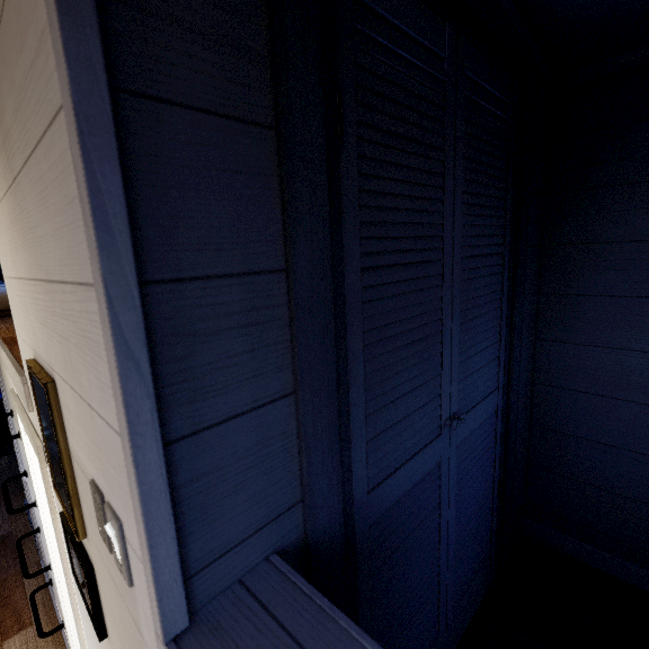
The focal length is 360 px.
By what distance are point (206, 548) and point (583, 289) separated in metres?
1.74

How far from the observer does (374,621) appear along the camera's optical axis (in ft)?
3.14

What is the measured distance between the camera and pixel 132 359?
1.42 ft

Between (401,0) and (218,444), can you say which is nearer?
(218,444)

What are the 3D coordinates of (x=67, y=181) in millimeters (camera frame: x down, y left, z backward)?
(-194, 350, -481)

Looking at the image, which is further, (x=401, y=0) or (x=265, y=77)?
(x=401, y=0)

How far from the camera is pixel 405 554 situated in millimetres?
1041

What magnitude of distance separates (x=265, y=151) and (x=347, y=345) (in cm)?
39

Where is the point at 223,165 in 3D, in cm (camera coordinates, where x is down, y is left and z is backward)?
(-23, 14, -51)

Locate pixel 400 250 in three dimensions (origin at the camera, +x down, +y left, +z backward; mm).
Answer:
(-177, -180, -865)

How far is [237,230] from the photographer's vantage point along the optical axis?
534 millimetres

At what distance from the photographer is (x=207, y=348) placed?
519mm

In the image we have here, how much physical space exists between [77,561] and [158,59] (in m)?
1.39

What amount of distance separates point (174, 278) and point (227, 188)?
0.15m

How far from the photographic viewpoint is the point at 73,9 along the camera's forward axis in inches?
14.1

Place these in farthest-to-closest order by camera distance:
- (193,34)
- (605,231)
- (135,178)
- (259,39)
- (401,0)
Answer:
(605,231) → (401,0) → (259,39) → (193,34) → (135,178)

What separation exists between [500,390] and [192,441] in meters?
1.33

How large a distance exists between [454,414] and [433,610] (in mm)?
677

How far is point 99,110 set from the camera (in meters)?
0.38

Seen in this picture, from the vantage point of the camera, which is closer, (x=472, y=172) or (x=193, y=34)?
(x=193, y=34)

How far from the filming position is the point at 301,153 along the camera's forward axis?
59cm

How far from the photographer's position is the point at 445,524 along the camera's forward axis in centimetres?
122

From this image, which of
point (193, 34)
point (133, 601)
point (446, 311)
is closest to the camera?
point (193, 34)
